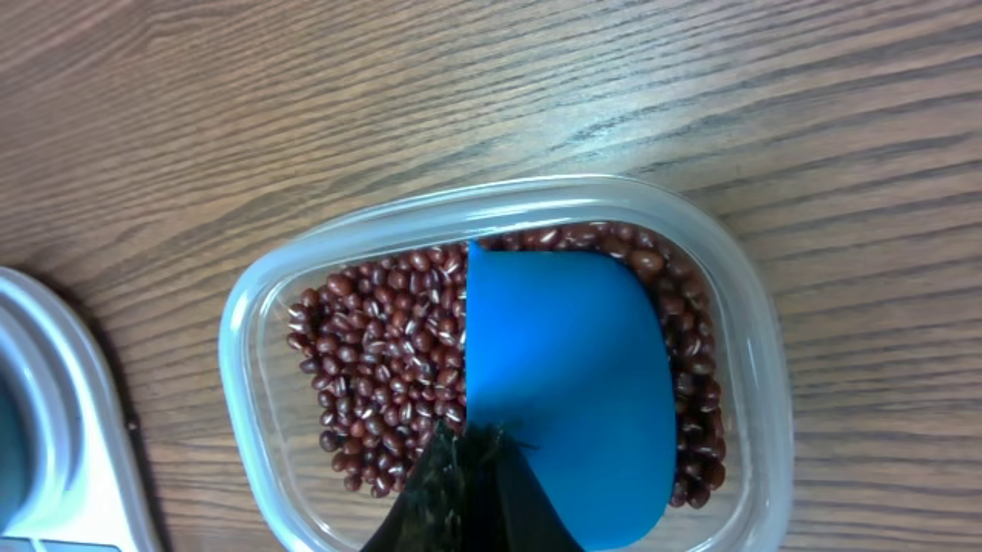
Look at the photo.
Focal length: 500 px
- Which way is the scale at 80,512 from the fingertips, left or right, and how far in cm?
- 22.6 centimetres to the left
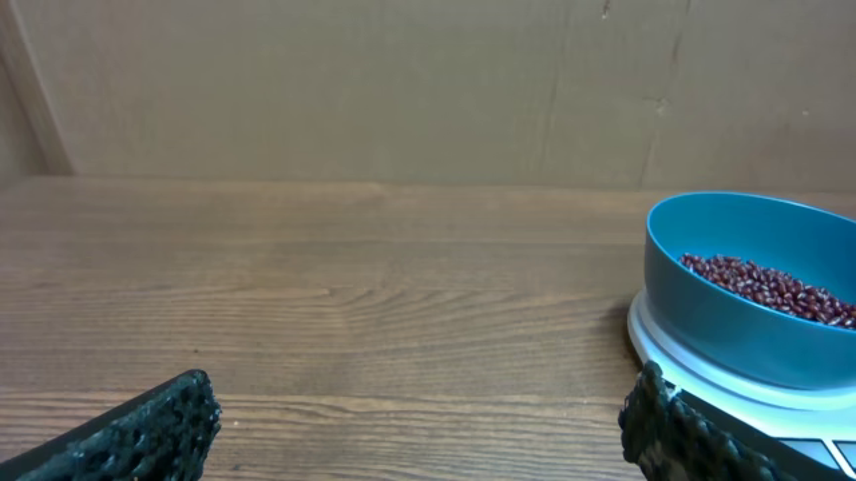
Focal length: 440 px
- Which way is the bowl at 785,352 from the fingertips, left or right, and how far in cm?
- 19.3 centimetres to the right
